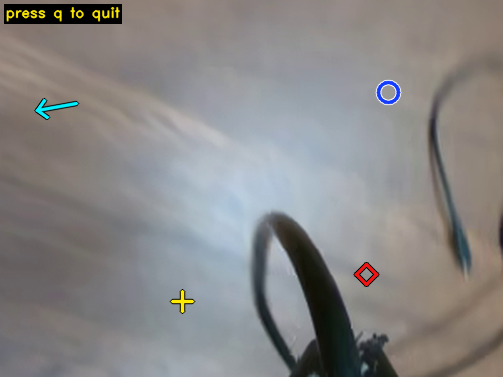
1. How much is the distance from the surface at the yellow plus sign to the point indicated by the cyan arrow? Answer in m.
0.136 meters
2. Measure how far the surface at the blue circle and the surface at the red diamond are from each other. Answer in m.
0.127 meters
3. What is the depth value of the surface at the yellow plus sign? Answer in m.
0.341 meters
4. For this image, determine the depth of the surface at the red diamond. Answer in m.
0.367 meters
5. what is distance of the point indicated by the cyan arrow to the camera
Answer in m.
0.325 meters
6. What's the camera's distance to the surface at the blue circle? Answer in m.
0.369 meters
